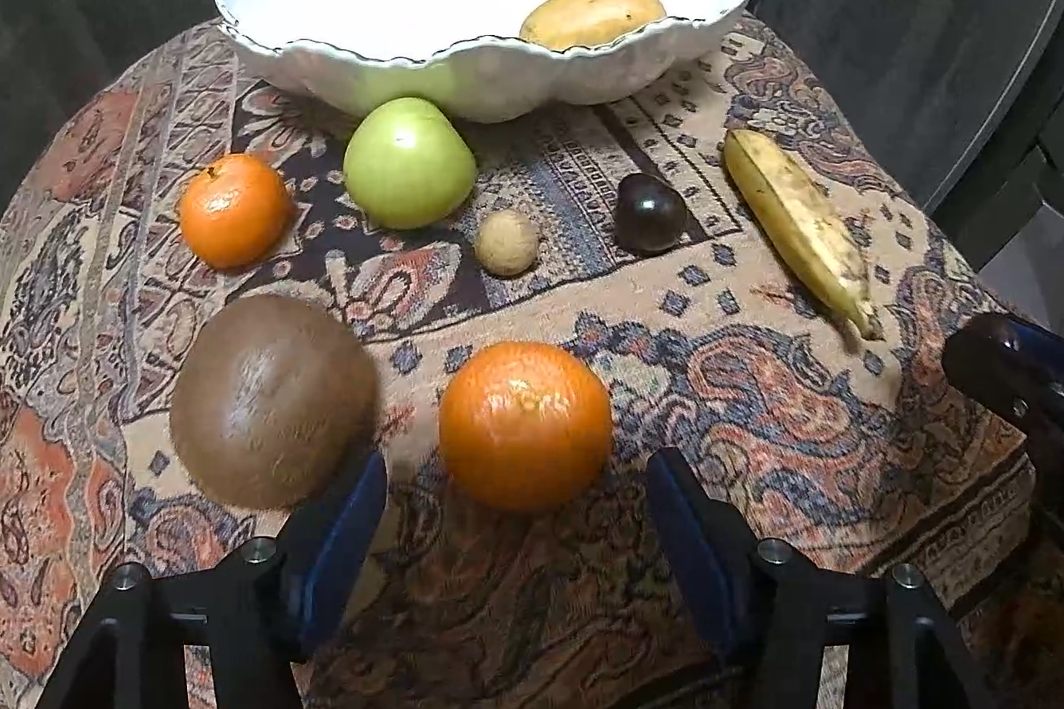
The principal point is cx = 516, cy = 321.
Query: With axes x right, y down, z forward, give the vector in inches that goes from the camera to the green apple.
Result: -1.4, -2.2, 6.1
